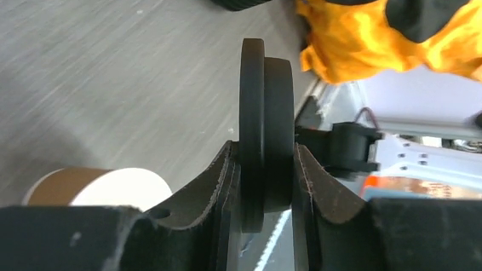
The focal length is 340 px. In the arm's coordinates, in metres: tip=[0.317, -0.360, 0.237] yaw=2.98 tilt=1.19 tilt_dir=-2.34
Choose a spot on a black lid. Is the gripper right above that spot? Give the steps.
Black lid: at (264, 95)
Going straight down, the gripper lands at: (48, 125)
Gap right in the picture ≈ -0.018 m (measured in the arm's xy plane; from this camera angle, the point appears right of the landing spot)
Gap up in the picture ≈ 0.021 m
Picture right, in the arm's axes = (cos(yaw), sin(yaw)) = (cos(2.98), sin(2.98)) = (-0.987, 0.161)
Picture up, in the arm's axes = (-sin(yaw), cos(yaw)) = (-0.161, -0.987)
Move = gap right × picture right + gap up × picture up = -0.018 × (-0.987, 0.161) + 0.021 × (-0.161, -0.987) = (0.014, -0.024) m
Target = tip + move = (0.317, -0.360) + (0.014, -0.024) = (0.331, -0.384) m
Length of the move = √(0.014² + (-0.024)²) = 0.028 m
Lined up (within 0.02 m)? 0.028 ≥ 0.02, so no
